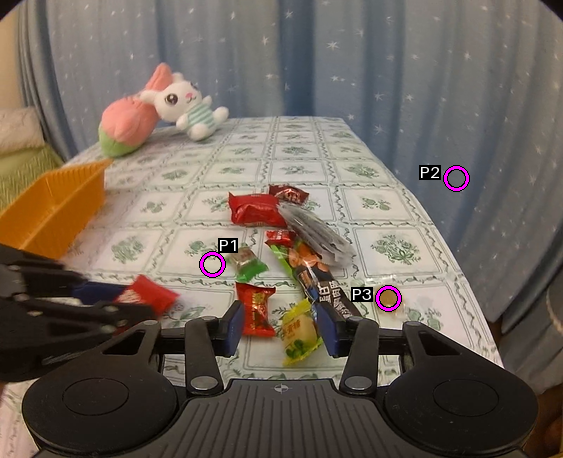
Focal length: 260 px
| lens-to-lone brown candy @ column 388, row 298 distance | 19.8 cm. |
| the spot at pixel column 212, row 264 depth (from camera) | 25.1 cm. |
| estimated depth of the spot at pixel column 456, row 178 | 65.2 cm. |
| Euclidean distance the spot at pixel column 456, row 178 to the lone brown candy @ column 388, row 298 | 68.0 cm. |
